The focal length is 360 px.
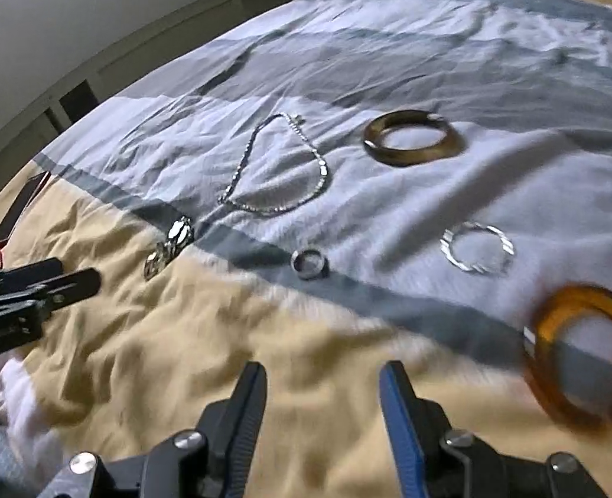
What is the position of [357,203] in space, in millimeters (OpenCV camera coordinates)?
(33, -30, 237)

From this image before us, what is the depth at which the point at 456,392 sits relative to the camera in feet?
0.466

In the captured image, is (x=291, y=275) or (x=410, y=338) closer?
(x=410, y=338)

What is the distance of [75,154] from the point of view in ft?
1.619

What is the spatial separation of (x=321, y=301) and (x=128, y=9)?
1421 mm

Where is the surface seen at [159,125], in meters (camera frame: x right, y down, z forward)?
(-0.192, -0.164, 0.430)

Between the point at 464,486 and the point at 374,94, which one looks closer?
the point at 464,486

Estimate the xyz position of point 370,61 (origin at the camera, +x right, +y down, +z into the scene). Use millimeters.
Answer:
(78, -241, 414)

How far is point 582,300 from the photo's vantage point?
144 mm

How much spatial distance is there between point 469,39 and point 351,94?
9.51 inches

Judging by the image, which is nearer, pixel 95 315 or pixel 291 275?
pixel 291 275

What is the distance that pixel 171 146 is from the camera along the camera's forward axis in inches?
14.79

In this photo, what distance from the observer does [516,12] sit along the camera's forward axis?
1.758 feet

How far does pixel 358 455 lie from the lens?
0.136 meters

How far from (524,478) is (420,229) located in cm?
16.4

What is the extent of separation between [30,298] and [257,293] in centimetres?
13.5

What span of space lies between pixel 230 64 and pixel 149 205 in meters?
0.345

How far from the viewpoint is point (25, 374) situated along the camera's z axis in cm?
22.8

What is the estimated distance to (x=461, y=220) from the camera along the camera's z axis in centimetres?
20.6

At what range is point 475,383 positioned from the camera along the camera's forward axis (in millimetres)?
142

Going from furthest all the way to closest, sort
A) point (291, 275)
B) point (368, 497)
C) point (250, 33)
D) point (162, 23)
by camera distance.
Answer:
point (162, 23)
point (250, 33)
point (291, 275)
point (368, 497)

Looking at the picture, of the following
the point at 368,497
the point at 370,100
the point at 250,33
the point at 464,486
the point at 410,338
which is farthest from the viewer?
the point at 250,33

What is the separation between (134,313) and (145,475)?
0.623 feet
